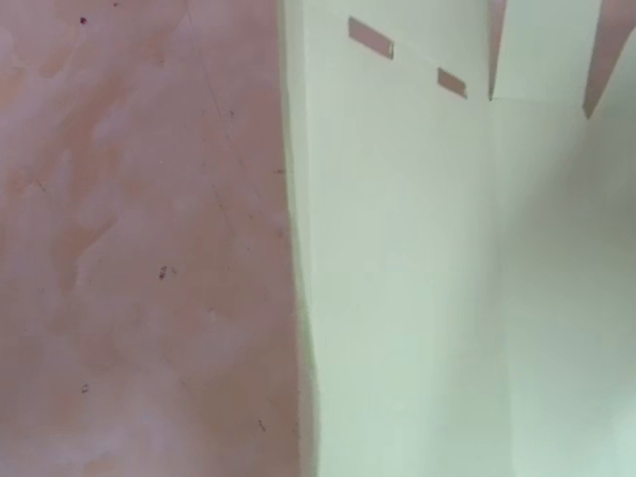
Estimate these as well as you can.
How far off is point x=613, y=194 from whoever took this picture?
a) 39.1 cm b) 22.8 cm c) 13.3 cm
b) 22.8 cm

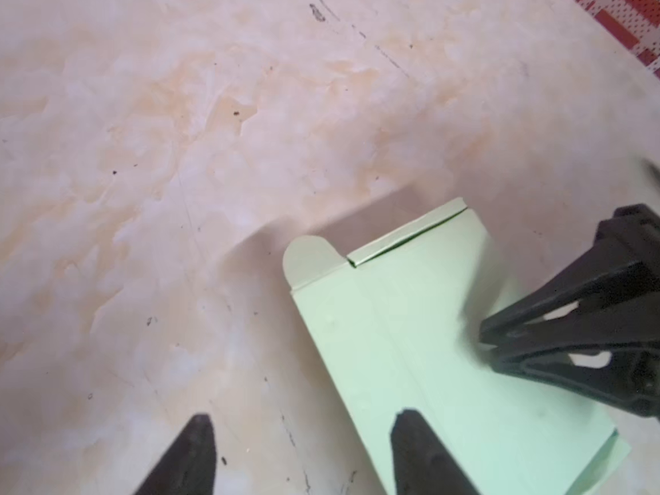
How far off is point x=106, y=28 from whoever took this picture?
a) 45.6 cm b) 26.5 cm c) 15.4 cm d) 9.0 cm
b) 26.5 cm

